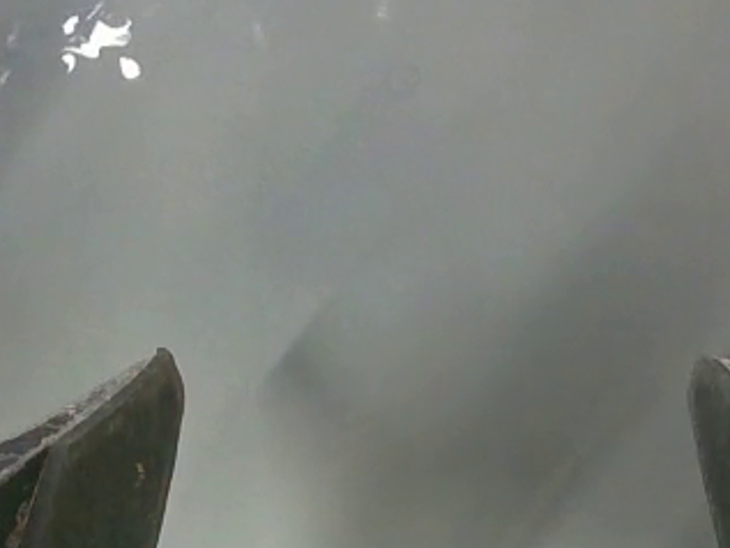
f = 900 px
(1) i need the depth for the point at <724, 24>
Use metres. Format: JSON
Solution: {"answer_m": 0.159}
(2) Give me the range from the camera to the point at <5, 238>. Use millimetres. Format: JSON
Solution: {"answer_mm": 197}
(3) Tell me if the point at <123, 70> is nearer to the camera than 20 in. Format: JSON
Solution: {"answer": true}
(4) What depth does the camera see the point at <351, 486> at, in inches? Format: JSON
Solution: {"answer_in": 6.9}
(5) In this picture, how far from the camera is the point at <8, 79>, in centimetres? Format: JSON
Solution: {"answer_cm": 19.8}
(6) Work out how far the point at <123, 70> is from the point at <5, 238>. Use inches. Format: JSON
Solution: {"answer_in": 1.7}
